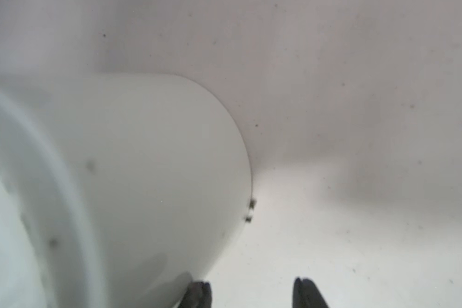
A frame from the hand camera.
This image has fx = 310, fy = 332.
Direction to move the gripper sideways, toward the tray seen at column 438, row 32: right.
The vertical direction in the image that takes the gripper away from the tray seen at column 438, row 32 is down.
